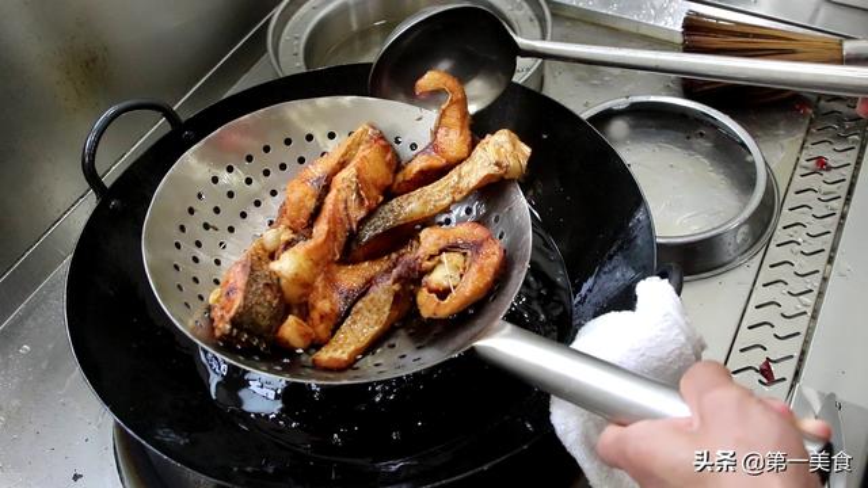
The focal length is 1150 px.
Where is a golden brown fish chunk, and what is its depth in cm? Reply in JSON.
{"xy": [335, 221], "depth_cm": 77.0}
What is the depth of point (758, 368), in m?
0.805
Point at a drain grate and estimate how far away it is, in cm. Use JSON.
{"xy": [798, 251], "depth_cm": 87.2}
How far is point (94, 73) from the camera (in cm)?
91.6
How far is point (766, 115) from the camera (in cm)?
97.0
